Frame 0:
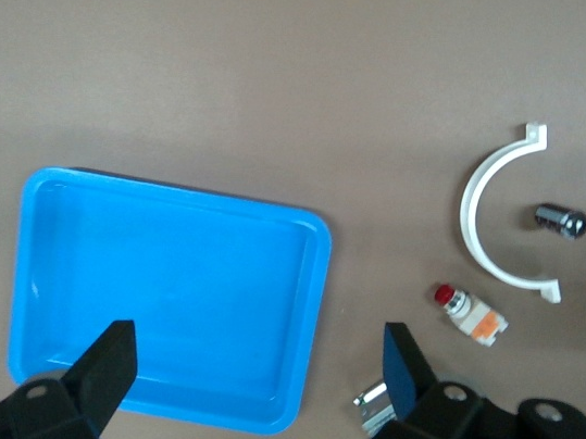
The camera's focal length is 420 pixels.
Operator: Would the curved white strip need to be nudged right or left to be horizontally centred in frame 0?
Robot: left
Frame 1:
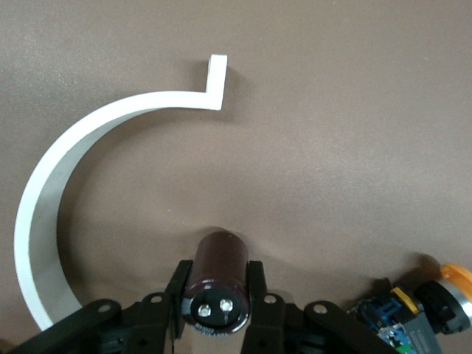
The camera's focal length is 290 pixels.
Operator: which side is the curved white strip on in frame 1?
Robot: left
